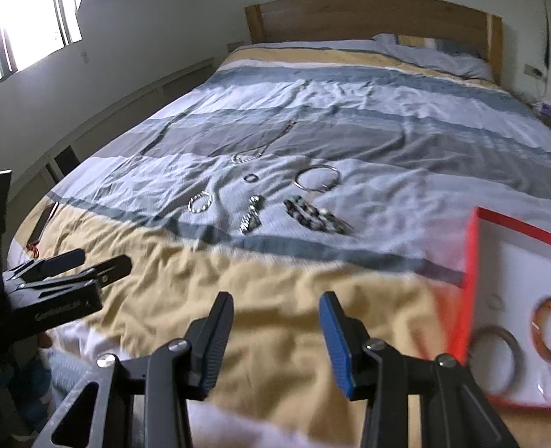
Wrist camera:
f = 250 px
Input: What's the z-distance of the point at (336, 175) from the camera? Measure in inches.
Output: 14.2 inches
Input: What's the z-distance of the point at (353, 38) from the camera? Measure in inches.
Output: 50.2 inches
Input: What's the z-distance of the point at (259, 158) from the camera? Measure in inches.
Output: 17.0 inches
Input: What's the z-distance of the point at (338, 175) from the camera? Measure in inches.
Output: 14.2 inches
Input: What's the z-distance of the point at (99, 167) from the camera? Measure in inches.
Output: 23.1 inches
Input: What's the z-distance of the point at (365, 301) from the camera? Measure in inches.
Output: 8.3 inches
